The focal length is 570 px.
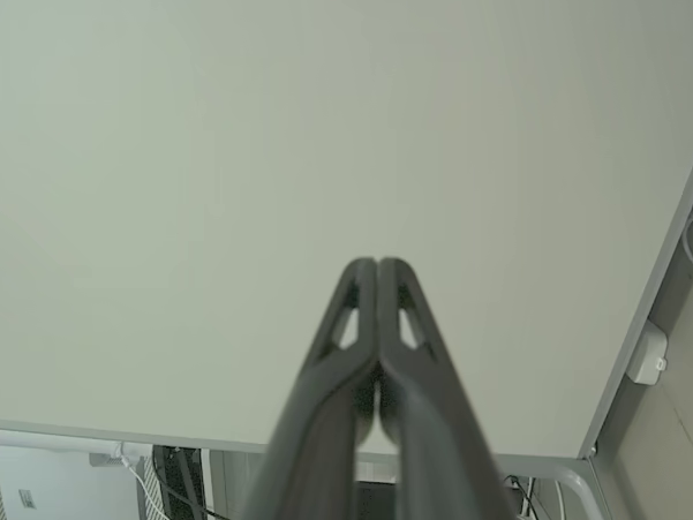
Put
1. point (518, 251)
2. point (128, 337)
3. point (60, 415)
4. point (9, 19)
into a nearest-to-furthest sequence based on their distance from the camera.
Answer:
1. point (9, 19)
2. point (518, 251)
3. point (128, 337)
4. point (60, 415)

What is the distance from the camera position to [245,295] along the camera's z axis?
83.5 cm

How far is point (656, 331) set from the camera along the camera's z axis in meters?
0.878

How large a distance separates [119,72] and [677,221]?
744 millimetres

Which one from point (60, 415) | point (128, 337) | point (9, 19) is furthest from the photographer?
point (60, 415)

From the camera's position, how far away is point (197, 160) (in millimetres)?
731

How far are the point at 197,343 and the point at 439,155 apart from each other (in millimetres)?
467

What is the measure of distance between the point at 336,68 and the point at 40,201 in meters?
0.429

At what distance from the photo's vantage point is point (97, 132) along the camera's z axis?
2.337 ft

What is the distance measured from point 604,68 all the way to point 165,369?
765mm

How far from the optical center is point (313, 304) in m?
0.842

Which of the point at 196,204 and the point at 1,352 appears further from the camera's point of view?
the point at 1,352

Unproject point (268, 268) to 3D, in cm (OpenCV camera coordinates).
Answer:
(-11.2, 1.1, 81.1)

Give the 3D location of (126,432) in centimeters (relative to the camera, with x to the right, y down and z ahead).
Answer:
(-37.6, 29.5, 98.7)

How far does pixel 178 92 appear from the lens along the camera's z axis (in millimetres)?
686

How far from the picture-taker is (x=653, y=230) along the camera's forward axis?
0.750 m

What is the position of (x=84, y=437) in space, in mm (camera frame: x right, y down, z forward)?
(-452, 307, 1001)

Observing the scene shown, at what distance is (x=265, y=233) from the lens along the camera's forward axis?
0.781m

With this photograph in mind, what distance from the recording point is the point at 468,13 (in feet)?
2.052

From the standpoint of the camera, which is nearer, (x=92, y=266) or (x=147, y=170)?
(x=147, y=170)

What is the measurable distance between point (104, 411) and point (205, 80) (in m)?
0.595

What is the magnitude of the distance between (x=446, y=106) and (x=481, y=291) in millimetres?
279

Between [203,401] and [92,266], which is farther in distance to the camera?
[203,401]
